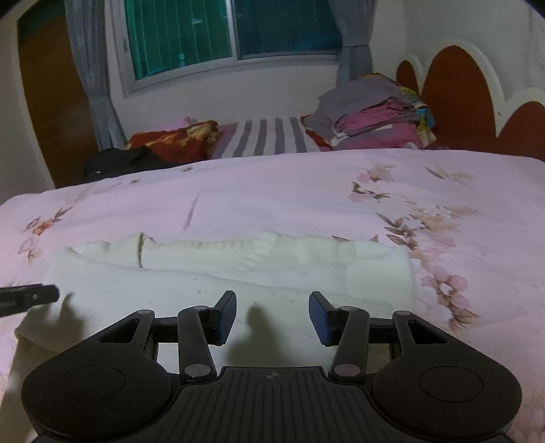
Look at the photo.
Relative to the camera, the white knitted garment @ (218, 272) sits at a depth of 0.23 metres.
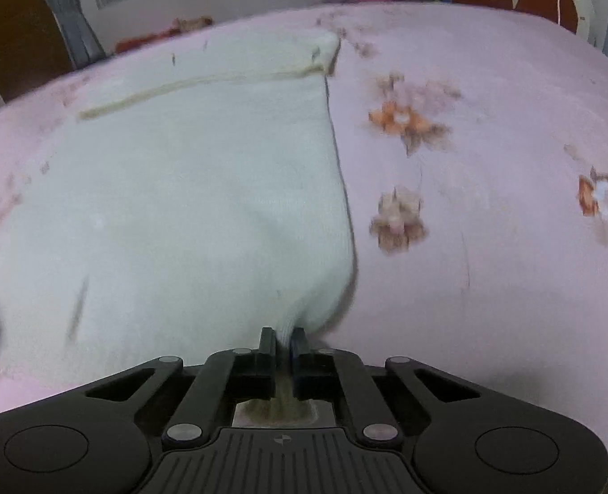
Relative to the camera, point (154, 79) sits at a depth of 0.45 metres.
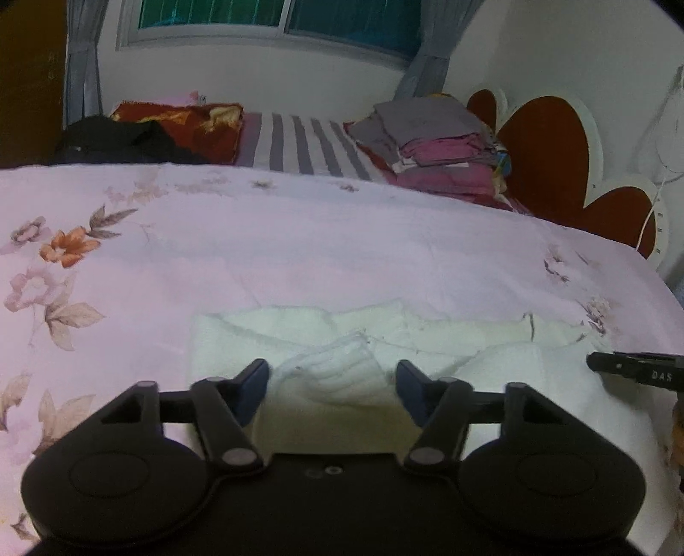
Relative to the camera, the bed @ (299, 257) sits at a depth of 0.25 metres.
